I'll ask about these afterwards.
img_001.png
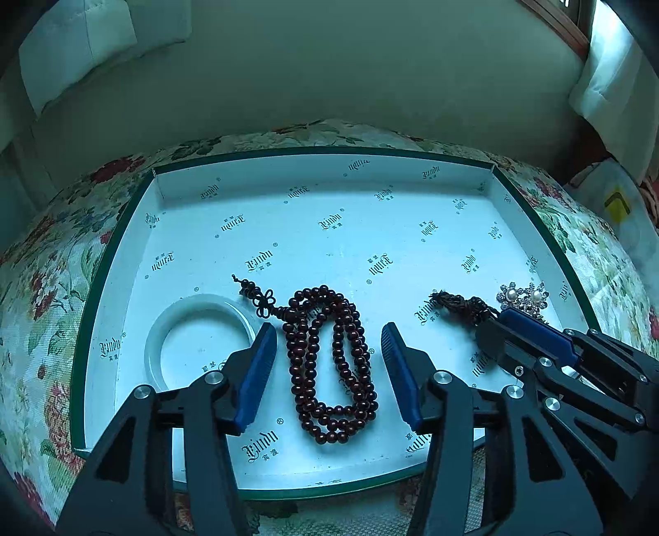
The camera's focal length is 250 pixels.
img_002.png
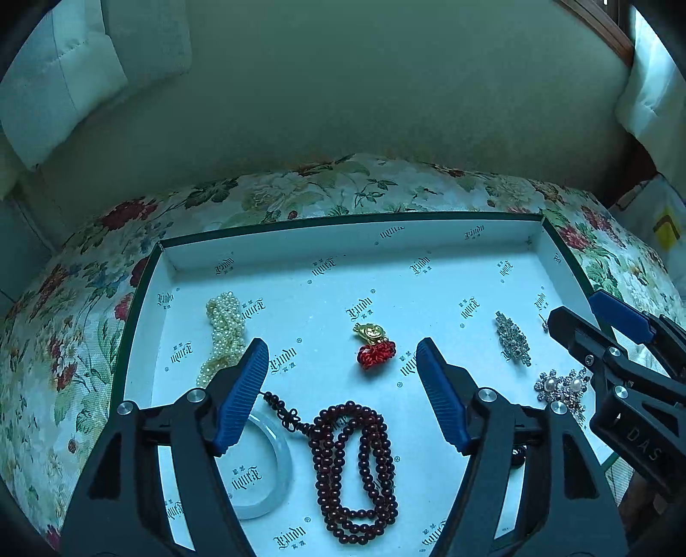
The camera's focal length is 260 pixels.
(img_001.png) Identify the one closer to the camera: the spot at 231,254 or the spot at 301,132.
spot at 231,254
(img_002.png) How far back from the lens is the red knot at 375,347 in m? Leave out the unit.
0.143
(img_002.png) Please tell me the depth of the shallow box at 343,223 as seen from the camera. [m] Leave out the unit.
0.178
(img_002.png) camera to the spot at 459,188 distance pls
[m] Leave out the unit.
0.272
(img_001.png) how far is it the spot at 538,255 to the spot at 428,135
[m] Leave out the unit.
0.335
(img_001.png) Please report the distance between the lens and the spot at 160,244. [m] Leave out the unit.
0.159
